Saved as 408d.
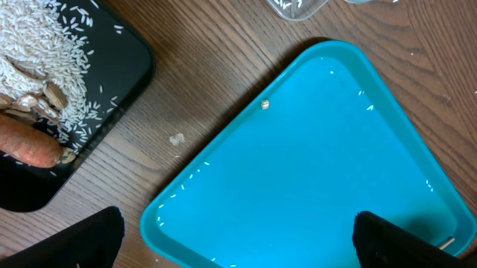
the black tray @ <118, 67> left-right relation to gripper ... left
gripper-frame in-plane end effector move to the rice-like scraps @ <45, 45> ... 15.5 centimetres to the left, 5.3 centimetres up
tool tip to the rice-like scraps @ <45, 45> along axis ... 13.3 centimetres
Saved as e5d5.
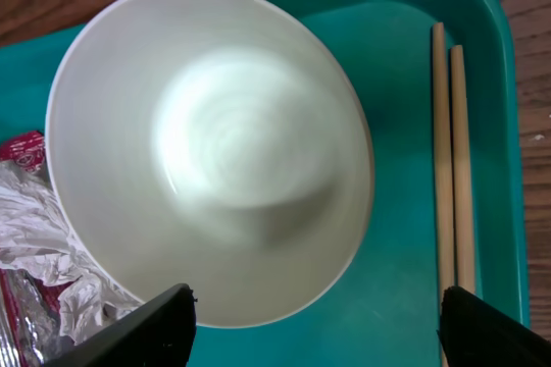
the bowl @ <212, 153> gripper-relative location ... 4.7 centimetres to the left, 2.1 centimetres up, 7.0 centimetres forward
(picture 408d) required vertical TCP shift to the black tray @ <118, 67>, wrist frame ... 3.3 centimetres up
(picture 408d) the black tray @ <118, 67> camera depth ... 21.0 centimetres
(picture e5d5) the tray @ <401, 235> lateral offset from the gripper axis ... 4.0 centimetres to the right
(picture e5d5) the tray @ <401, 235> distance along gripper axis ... 5.9 centimetres
